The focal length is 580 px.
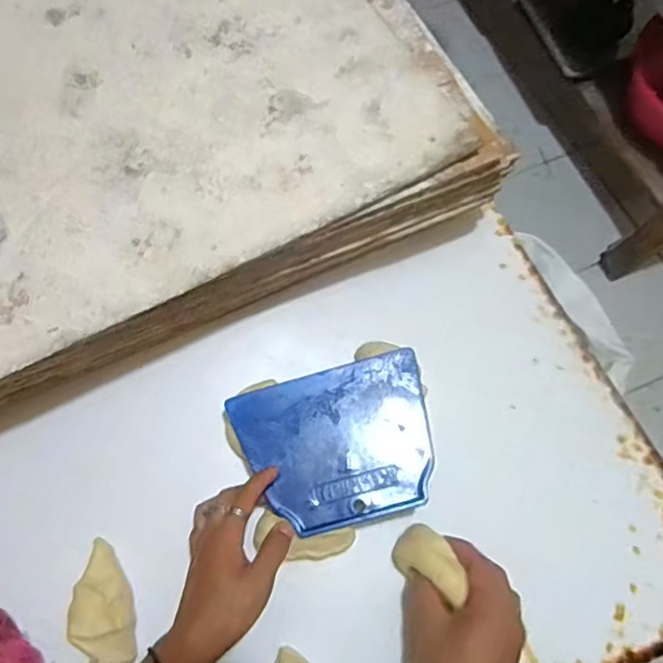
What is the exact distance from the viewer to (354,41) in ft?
1.805

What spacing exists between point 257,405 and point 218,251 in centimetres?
14.4

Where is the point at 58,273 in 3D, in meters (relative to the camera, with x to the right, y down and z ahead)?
(-0.230, -0.049, 0.449)

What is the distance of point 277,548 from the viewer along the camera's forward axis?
1.456ft

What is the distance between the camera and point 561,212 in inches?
62.30

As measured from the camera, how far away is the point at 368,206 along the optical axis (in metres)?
0.495

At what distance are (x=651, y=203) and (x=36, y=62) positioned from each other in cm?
137.1

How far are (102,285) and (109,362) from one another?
11.3 cm

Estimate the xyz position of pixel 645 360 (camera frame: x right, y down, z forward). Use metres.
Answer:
(0.686, 0.064, 1.460)

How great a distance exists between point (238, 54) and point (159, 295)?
0.252 metres

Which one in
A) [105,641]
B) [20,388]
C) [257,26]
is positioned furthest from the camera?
[257,26]

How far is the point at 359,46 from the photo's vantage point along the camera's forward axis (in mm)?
548

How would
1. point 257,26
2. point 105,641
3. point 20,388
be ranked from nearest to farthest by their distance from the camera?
point 105,641 → point 20,388 → point 257,26

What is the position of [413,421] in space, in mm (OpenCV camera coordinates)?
(64, 76, 515)

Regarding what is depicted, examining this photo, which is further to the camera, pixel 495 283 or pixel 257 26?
pixel 495 283

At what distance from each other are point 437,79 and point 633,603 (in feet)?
1.554

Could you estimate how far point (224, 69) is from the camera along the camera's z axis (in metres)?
0.527

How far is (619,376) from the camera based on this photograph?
3.122 feet

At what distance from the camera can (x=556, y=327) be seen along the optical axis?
0.598 meters

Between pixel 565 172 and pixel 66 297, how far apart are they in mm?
1434

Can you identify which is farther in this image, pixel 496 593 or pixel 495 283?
pixel 495 283

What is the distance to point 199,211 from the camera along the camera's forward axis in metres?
0.478
